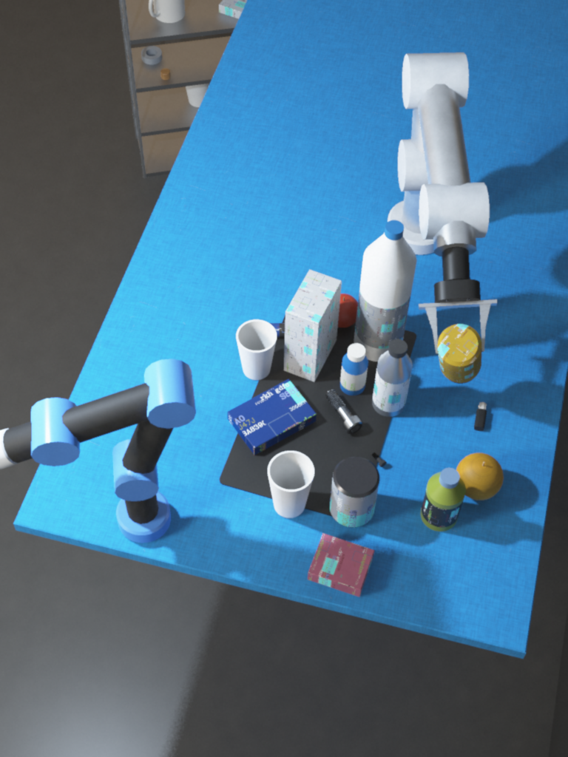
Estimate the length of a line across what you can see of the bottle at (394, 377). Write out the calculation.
Physical span ≈ 5.7 cm
Opposite edges: (375, 375), (409, 380)
Apparent span = √((409 - 375)² + (380 - 375)²) = 34 px
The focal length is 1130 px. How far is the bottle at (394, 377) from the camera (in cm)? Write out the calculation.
Distance from the camera = focal length · physical span / apparent span = 1130 · 5.7 / 34 = 189.4 cm
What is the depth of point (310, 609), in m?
2.693
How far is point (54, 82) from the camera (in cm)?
372.0
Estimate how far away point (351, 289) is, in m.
2.131
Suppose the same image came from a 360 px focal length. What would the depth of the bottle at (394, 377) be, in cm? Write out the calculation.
Distance from the camera = focal length · physical span / apparent span = 360 · 5.7 / 34 = 60.4 cm
